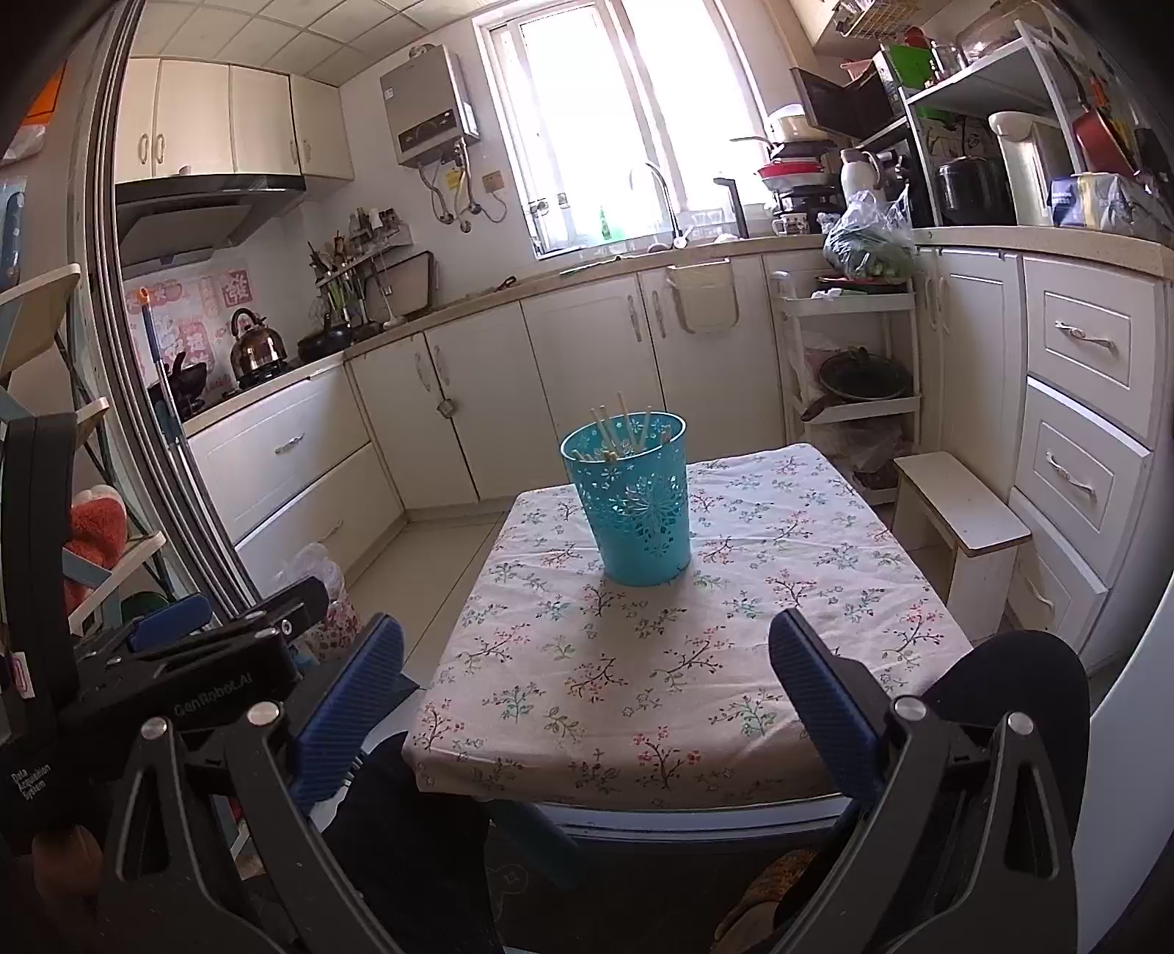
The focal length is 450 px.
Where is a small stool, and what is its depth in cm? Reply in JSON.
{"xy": [943, 501], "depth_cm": 68.3}
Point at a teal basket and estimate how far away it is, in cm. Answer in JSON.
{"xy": [633, 498], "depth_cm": 42.2}
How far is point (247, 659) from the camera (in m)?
0.093
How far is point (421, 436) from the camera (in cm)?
157.7
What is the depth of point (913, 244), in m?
0.733
